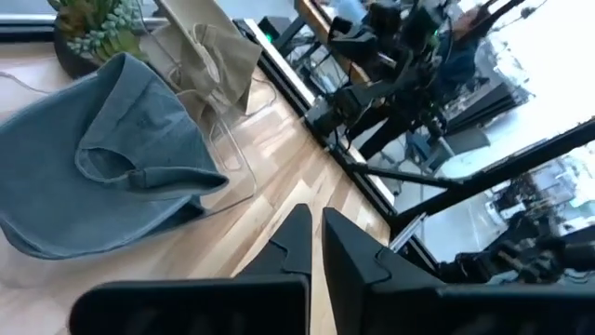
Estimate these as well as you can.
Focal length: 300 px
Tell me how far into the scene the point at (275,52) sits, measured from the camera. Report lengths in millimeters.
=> 955 mm
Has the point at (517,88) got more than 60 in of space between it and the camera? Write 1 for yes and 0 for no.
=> 1
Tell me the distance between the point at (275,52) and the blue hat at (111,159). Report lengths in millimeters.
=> 731 mm
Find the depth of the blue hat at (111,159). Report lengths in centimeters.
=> 33.4 cm
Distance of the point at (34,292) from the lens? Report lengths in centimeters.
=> 27.3 cm
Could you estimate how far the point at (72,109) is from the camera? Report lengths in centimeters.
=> 28.6 cm
